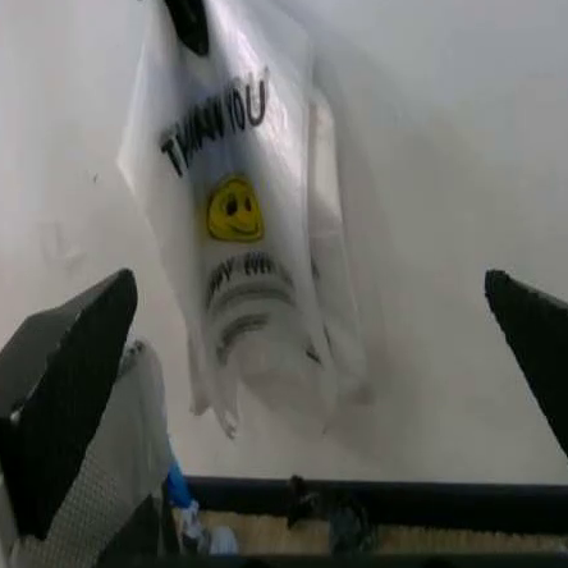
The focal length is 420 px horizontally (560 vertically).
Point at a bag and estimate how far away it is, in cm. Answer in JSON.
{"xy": [228, 138], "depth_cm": 47.7}
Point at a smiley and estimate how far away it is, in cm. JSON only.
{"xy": [234, 214], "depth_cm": 51.7}
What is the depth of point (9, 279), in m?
0.761
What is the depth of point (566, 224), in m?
0.387
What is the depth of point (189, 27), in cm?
45.2
